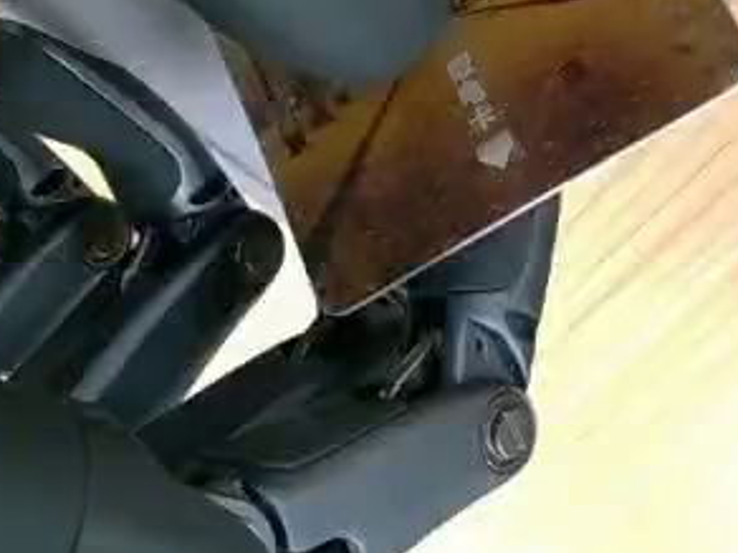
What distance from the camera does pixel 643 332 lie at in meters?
0.251

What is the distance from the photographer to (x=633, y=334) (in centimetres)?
25.1

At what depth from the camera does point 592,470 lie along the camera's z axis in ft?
0.915

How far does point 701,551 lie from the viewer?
1.018ft
